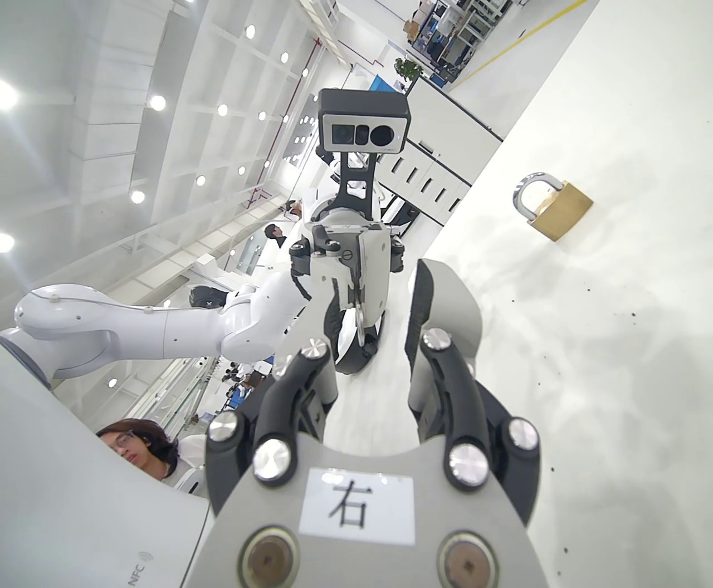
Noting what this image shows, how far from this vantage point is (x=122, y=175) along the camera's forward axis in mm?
3127

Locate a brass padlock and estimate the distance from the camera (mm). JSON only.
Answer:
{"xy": [558, 216], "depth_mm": 228}

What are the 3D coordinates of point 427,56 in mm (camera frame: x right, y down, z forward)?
(1268, -4344, 4987)

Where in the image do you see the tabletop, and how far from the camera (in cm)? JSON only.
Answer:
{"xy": [631, 315], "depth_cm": 15.6}

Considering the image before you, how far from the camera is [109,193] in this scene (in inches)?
121.47

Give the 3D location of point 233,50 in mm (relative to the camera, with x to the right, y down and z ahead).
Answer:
(-1882, -3335, 3626)

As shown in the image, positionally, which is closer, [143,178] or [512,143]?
[512,143]

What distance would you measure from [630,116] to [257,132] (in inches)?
244.47

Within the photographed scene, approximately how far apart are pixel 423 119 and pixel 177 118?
3.525 meters

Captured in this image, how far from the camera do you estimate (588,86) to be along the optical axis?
0.292 meters

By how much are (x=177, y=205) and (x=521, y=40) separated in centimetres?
548.0

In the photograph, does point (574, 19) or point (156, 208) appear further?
point (156, 208)

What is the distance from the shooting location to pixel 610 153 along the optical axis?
8.87 inches

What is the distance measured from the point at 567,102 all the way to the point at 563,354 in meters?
0.330

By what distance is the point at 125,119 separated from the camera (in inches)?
108.27

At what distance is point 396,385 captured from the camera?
0.402m

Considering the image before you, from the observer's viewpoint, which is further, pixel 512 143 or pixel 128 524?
pixel 512 143

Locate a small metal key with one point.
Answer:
(360,324)

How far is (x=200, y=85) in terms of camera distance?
3.470 meters

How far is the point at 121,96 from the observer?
8.376 feet
